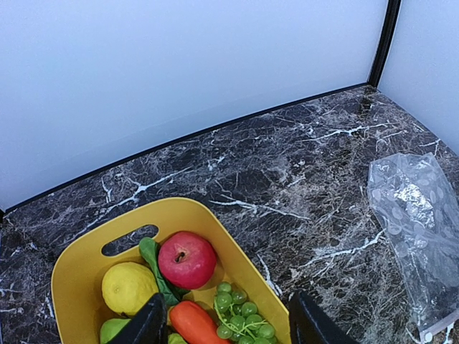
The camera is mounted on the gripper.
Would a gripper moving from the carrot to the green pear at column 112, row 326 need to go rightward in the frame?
no
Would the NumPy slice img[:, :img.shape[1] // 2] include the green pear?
yes
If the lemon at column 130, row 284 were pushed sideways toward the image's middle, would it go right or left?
right
